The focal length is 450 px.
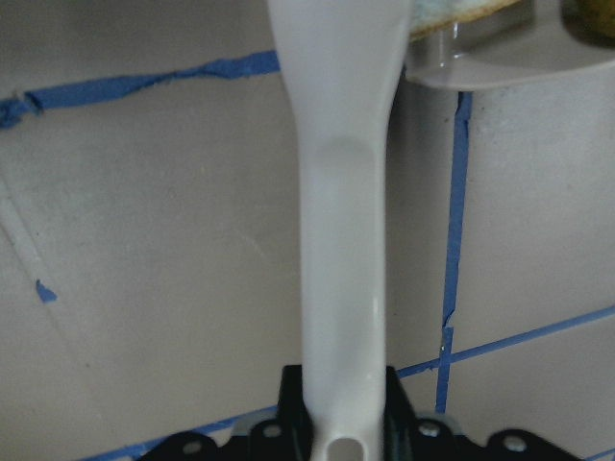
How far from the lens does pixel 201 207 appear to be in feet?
0.76

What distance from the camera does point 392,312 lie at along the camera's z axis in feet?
1.00

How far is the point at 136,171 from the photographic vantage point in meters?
0.21

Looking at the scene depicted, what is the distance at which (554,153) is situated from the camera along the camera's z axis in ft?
0.90

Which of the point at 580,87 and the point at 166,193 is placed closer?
the point at 166,193

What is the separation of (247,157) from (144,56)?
64 millimetres

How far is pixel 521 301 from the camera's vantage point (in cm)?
33.4

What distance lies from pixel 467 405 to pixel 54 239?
0.34 meters

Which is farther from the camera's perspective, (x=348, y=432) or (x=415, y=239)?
(x=415, y=239)

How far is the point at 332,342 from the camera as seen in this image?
0.13m

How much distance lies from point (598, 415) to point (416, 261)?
0.33 m

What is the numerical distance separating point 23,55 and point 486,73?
0.22m

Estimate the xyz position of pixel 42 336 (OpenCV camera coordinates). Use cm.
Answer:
(-14.7, 5.8, 24.5)

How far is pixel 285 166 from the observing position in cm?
23.4

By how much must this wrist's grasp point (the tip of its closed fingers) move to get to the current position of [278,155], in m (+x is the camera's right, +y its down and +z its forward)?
(-0.029, -0.097, 0.069)

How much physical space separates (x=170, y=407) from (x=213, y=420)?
0.110 ft

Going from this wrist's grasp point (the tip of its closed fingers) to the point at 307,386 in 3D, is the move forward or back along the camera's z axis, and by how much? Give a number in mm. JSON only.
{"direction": "back", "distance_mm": 28}

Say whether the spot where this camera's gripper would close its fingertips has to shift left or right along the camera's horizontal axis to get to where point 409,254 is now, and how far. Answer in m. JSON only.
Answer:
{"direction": "right", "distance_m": 0.051}

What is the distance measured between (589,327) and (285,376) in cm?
33.3

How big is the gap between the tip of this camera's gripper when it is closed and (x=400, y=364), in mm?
187

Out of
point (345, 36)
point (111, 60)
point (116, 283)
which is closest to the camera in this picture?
point (345, 36)

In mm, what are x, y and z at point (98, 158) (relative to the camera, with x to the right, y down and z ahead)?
(-99, -34, 208)

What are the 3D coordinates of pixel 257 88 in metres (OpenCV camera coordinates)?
(-0.025, -0.068, 0.211)

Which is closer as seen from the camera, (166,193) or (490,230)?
(166,193)

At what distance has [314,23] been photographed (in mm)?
117

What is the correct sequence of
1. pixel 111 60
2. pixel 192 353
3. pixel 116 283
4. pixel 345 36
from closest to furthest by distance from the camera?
pixel 345 36
pixel 111 60
pixel 116 283
pixel 192 353

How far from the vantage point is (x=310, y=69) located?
12.1 cm
